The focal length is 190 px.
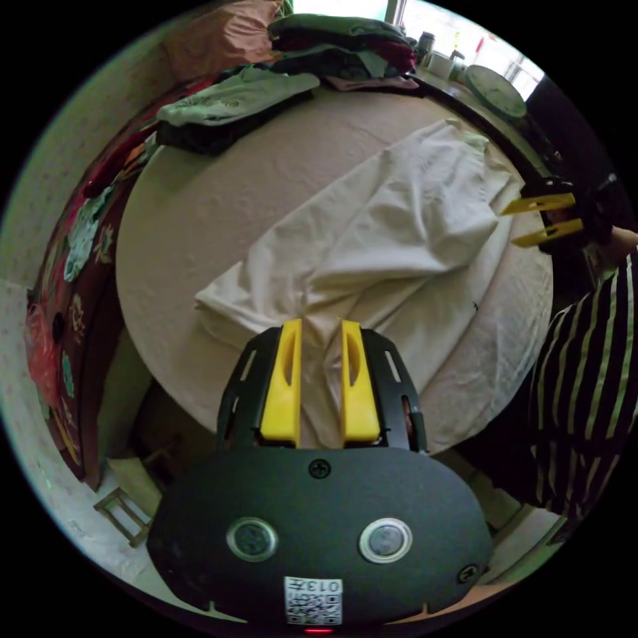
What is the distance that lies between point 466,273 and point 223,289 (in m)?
0.28

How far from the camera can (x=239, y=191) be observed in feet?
0.62

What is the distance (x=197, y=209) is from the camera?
18.9cm

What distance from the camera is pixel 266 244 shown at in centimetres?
18.2

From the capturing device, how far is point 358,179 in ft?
0.63

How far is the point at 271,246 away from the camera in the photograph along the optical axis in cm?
18.3

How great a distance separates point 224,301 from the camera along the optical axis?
0.534 feet

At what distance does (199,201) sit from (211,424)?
0.947 feet

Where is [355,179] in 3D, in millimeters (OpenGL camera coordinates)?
(43, 184, -193)

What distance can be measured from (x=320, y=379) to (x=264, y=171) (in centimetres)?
26.6

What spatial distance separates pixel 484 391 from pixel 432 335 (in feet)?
0.42

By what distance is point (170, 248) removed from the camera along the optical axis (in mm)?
187

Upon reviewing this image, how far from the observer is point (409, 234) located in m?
0.18

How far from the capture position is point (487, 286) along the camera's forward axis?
0.607 ft

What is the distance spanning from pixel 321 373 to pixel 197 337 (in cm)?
14.3

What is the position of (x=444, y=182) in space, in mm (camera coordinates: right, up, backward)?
(184, 212, -194)

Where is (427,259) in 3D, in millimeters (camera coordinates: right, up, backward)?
(116, 71, -179)

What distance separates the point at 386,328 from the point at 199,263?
223mm
